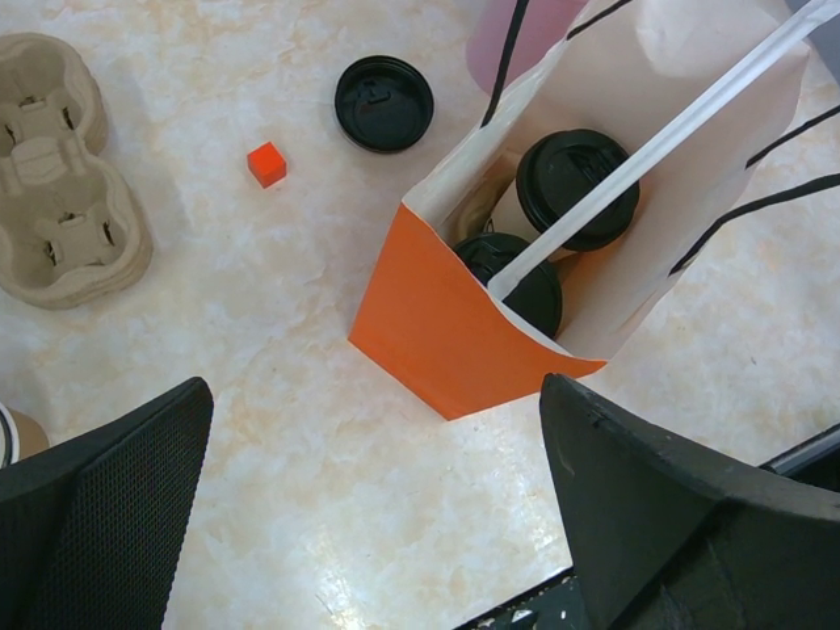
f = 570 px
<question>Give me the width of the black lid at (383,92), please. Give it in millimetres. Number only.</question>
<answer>92</answer>
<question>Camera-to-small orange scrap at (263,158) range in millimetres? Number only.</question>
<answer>492</answer>
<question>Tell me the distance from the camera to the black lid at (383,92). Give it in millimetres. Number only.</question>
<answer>537</answer>
